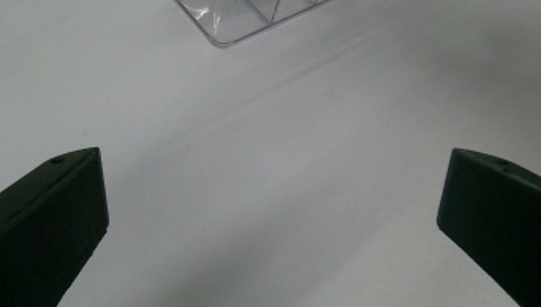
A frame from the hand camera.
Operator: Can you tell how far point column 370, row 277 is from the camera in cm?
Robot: 17.2
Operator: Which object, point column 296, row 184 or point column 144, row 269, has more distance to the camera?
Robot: point column 296, row 184
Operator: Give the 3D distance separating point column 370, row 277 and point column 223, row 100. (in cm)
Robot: 12.3
